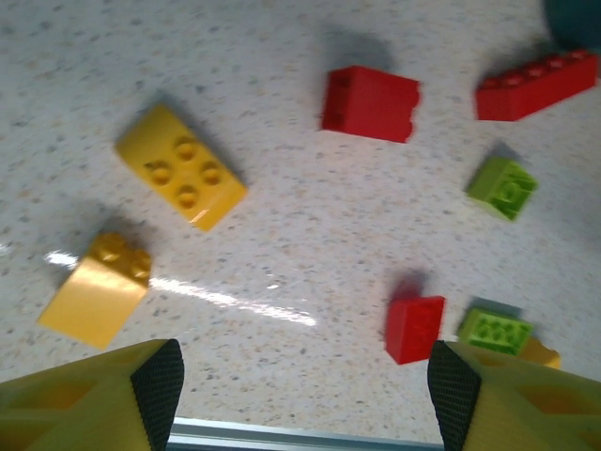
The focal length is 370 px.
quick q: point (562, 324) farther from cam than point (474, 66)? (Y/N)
Y
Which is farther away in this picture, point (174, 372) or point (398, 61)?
point (398, 61)
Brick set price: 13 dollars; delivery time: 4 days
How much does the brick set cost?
The brick set costs 13 dollars.
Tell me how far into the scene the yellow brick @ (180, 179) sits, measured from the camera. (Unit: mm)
172 mm
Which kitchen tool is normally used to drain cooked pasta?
A colander
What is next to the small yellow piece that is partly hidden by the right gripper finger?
A green toy brick is right next to it.
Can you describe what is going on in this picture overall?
Red, yellow and green toy building bricks are scattered over a pale speckled surface, seen from above. Two gripper fingers with dark pads reach in from the lower corners, and part of a dark teal object shows at the top right.
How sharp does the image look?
Slightly soft and blurry
